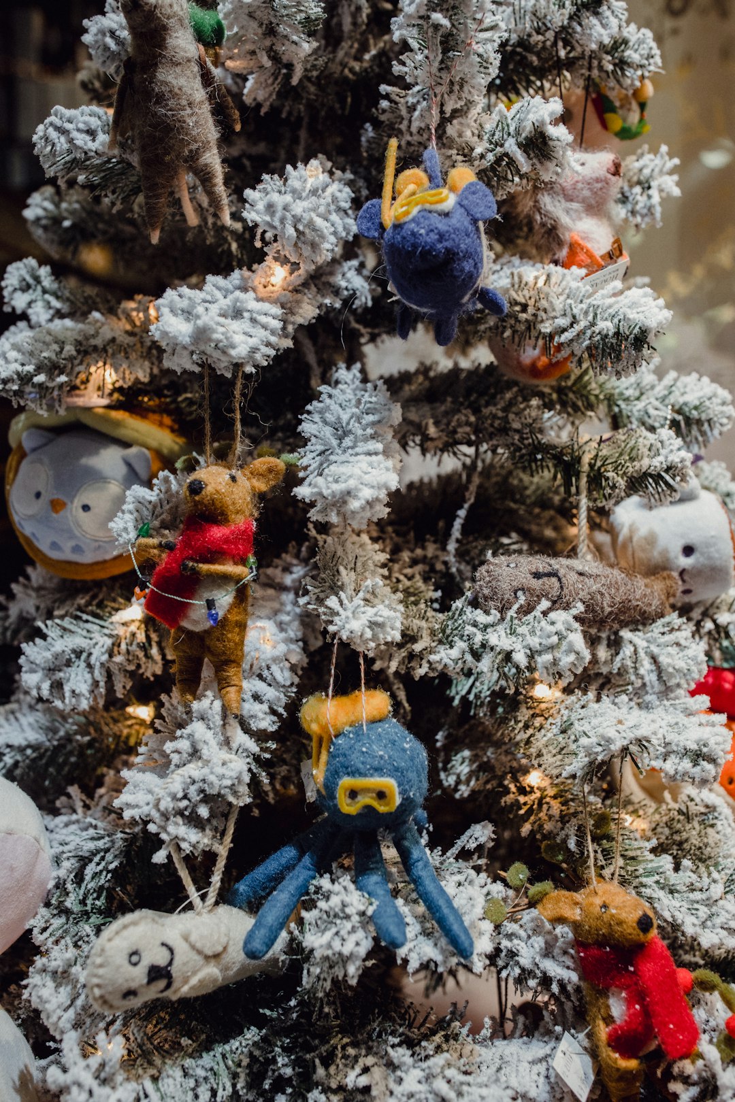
From the viewpoint of this shot, is the brown felt bear ornament near [211, 575] under 0.3 m away?
[1] No
[2] Yes
Answer: 1
Need depth of the yellow felt snorkel mask near [416, 190] from the camera.
[1] 1.07 m
[2] 0.42 m
[3] 0.67 m
[4] 0.27 m
Answer: 2
What is the depth value of the white felt dog ornament near [170, 956]?
[1] 0.41 m
[2] 0.27 m
[3] 0.62 m
Answer: 1
Estimate the distance between the camera and the red knitted scarf near [642, 997].
[1] 0.26 m
[2] 0.15 m
[3] 0.44 m
Answer: 3
What distance separates the navy felt octopus ornament near [352, 820] from the camera?
[1] 0.79 m
[2] 0.43 m
Answer: 2
